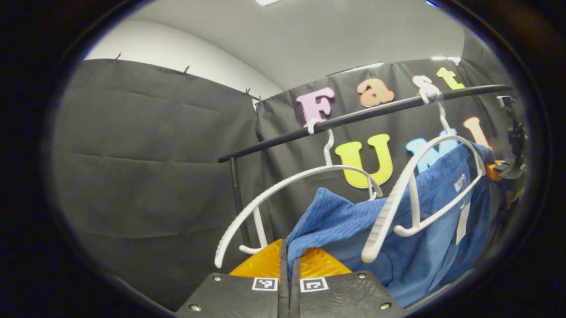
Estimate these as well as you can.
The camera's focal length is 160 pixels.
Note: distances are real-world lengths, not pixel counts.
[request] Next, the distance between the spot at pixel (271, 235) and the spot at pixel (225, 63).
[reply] 211.8 cm
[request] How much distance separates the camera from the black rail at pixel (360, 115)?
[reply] 22.6 cm
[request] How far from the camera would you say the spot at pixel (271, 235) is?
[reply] 90.8 cm
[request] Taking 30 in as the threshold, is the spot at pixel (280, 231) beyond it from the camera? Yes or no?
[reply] yes
